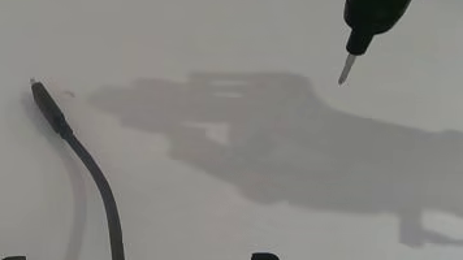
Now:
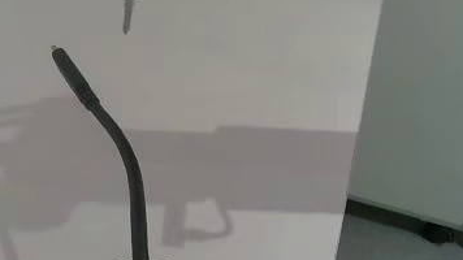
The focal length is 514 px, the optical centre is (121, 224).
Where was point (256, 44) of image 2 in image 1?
[410, 63]
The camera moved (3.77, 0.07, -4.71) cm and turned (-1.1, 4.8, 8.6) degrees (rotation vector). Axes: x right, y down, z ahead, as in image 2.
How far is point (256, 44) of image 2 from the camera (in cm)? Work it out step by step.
Same point in image 1: (410, 63)
Lens distortion: small
Corrected for the turn = (410, 63) rotated by (1.1, -4.8, -8.6) degrees = (331, 22)
Disparity in x = 331 − 256 = 75 px
Pixels from centre = 331 − 121 = 210 px
Depth = (focal length × move right − pixels from centre × move ahead) ÷ disparity = (514 × 3.77 − 210 × (-4.71)) ÷ 75 = (1937.78 − (-989.1)) ÷ 75 = 2926.88 ÷ 75 = 39.0 cm
